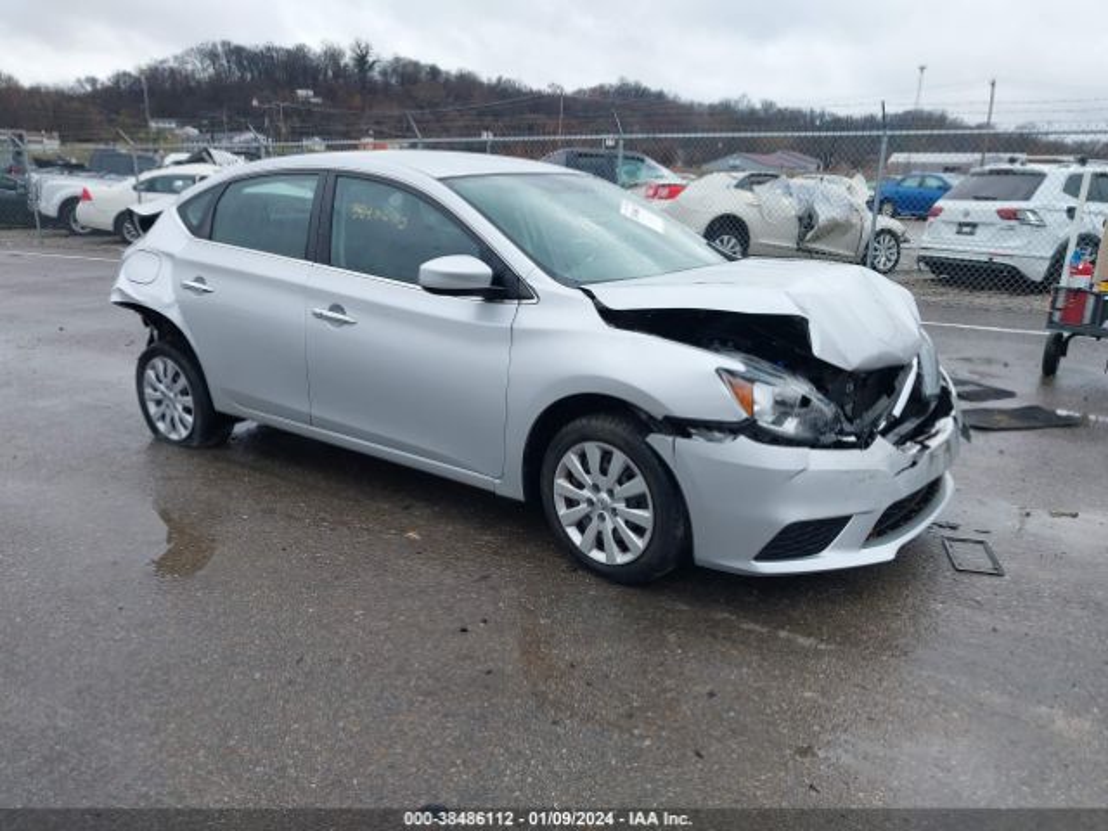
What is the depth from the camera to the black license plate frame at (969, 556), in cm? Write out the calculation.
Edge pixels: (942, 537), (1003, 576)
Actual size parallel to the image plane ~ 31.3 cm
Size in pixels = sqrt((1003 - 942)**2 + (576 - 537)**2) = 72 px
Focal length ~ 930 px
Depth = focal length * actual size / size in pixels = 930 * 31.3 / 72 = 404.3 cm
